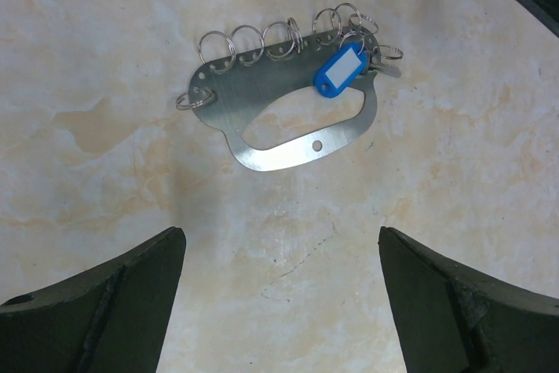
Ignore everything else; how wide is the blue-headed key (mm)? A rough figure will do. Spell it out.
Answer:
twenty-three millimetres
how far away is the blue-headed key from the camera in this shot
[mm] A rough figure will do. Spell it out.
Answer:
two hundred forty-six millimetres
